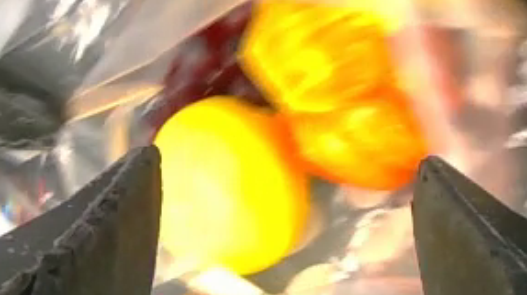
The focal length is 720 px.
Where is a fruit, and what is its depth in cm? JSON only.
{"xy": [234, 180], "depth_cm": 29.4}
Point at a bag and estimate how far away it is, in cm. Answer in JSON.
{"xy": [303, 46], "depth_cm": 25.5}
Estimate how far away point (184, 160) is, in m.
0.299
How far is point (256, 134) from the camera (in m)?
0.302
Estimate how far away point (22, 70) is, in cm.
17.4
